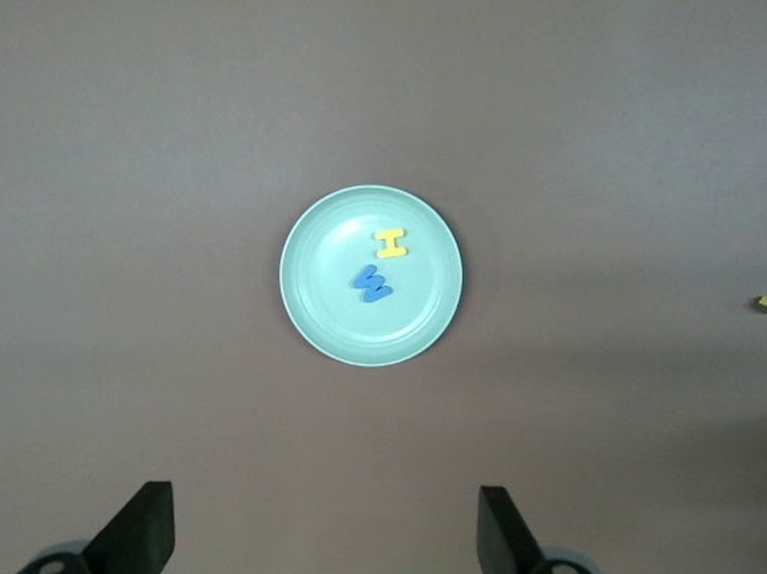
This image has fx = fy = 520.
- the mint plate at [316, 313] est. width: 20.1 centimetres
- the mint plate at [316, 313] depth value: 59.4 centimetres
